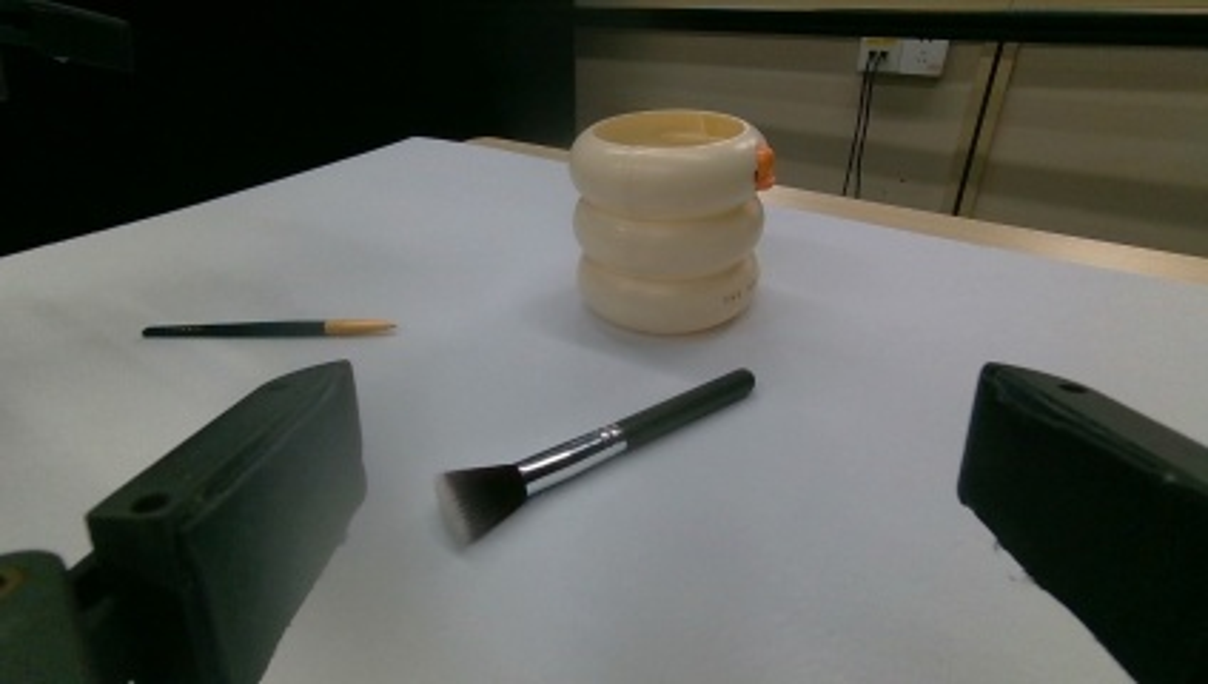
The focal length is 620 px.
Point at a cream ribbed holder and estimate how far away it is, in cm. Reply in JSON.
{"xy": [668, 163], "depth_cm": 28.0}
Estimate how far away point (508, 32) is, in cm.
121.8
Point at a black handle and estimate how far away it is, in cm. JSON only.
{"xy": [722, 391], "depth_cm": 27.4}
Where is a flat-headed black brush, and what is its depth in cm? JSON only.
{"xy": [480, 491], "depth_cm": 22.1}
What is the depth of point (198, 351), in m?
0.338
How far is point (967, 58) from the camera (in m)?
1.283
